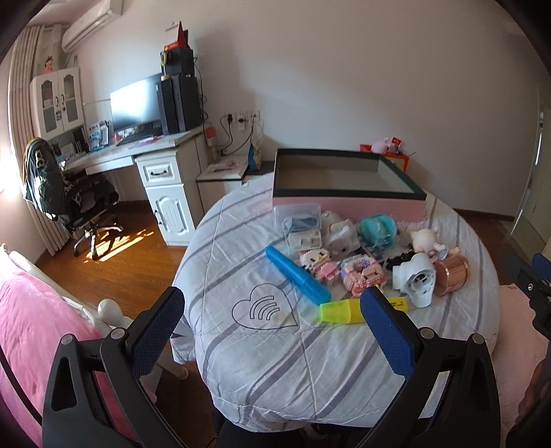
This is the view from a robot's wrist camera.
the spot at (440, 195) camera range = 1.5 metres
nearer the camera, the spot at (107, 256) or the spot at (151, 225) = The spot at (107, 256)
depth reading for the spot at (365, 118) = 1.3 metres
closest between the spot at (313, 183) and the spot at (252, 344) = The spot at (252, 344)
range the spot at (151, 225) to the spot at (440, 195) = 2.6 metres
